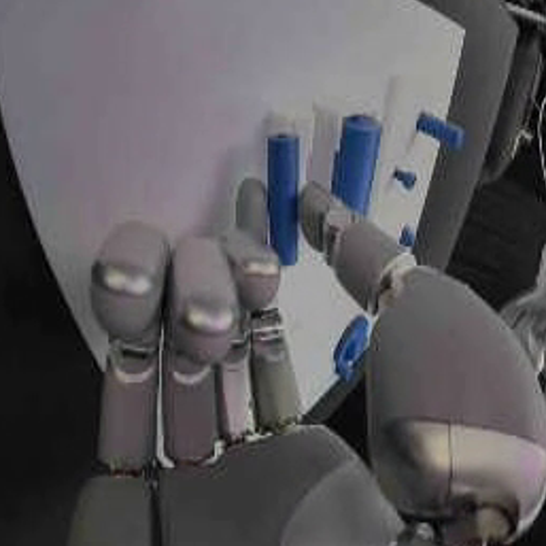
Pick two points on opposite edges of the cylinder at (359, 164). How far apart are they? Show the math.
True size: about 2.2 cm
Endpoints: (337, 160), (374, 167)
Size in the image = sqrt((374 - 337)^2 + (167 - 160)^2) = 38 px
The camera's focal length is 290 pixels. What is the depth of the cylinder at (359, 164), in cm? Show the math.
Depth = focal length * true size / size in the image = 290 * 2.2 / 38 = 16.8 cm
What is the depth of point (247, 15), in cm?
10.4
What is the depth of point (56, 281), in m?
0.094
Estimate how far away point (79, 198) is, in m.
0.088
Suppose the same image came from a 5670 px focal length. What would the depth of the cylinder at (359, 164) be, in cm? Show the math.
Depth = focal length * true size / size in the image = 5670 * 2.2 / 38 = 328.3 cm
